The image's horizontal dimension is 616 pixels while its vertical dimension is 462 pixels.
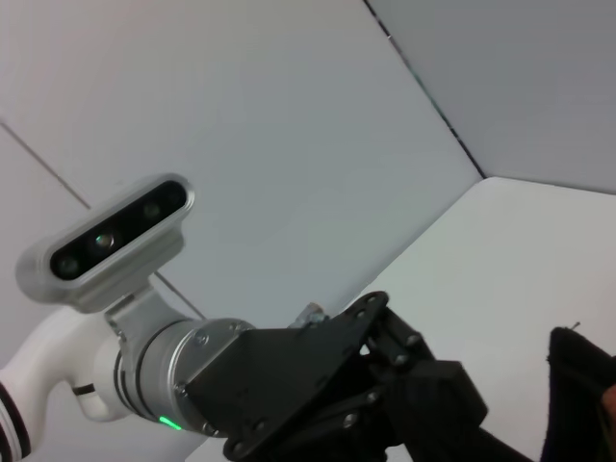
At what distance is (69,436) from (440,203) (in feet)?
1.826

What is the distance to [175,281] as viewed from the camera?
712mm

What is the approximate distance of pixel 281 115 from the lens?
0.707 metres

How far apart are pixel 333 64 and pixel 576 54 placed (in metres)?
0.293

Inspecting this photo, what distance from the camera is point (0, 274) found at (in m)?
0.649

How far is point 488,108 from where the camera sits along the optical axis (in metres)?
0.670

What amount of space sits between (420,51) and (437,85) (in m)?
0.048

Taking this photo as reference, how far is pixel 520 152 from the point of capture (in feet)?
2.230

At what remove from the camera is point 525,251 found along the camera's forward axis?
60.4 centimetres

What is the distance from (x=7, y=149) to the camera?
24.50 inches

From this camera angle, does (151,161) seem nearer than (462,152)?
Yes

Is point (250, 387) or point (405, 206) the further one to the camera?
point (405, 206)

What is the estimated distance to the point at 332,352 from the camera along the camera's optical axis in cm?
21.2

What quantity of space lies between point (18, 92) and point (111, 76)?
0.094 metres

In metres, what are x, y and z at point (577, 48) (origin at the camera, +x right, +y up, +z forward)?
(0.224, 0.157, 0.502)

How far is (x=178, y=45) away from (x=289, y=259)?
0.287 meters

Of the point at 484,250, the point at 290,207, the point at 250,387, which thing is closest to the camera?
the point at 250,387

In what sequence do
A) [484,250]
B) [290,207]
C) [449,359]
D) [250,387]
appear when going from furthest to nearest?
[290,207] → [484,250] → [449,359] → [250,387]

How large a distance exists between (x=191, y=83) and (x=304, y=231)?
227 mm

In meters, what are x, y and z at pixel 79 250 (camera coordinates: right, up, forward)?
(-0.093, -0.007, 0.233)

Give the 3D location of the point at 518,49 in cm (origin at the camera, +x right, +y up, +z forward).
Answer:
(19.5, 17.5, 56.3)

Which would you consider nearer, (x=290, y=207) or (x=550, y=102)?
(x=550, y=102)

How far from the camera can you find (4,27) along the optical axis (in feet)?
1.956
